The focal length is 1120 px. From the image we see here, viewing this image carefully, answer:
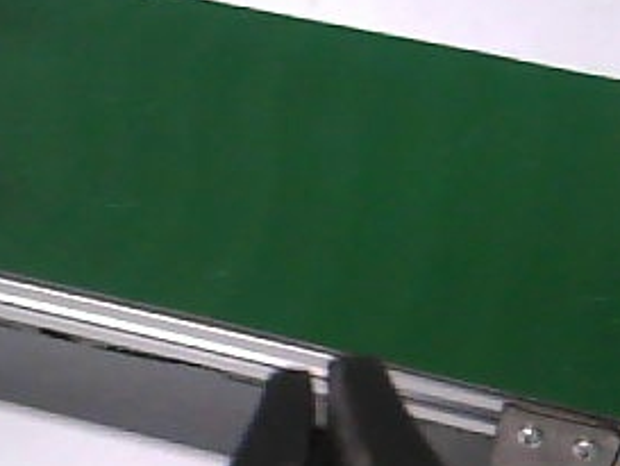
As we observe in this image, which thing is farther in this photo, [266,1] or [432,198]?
[266,1]

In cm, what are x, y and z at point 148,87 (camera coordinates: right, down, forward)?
(-5.7, -5.1, 39.2)

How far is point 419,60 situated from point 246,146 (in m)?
0.078

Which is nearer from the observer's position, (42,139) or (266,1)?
(42,139)

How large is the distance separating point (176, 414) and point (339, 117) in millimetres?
115

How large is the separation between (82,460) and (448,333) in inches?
5.17

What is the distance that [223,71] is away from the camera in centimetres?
40.0

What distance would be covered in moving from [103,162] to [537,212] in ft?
0.469

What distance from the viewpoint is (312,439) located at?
96 millimetres

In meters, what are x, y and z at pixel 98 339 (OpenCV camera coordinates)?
(-0.064, 0.032, 0.344)

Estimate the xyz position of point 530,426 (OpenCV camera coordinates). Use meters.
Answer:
(0.062, 0.054, 0.320)

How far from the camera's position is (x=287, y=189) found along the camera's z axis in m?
0.365

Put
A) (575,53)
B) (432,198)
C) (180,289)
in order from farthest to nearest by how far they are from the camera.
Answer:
1. (575,53)
2. (432,198)
3. (180,289)

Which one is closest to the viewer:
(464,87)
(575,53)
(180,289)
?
(180,289)

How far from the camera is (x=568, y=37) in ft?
1.756

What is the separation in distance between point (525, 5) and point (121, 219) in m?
0.280

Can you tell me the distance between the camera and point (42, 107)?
15.06 inches

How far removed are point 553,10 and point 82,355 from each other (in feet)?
0.991

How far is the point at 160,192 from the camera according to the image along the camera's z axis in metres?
0.361

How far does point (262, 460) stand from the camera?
93mm

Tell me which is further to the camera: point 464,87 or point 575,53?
point 575,53

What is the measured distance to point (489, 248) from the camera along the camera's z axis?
354 mm

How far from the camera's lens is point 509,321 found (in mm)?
336
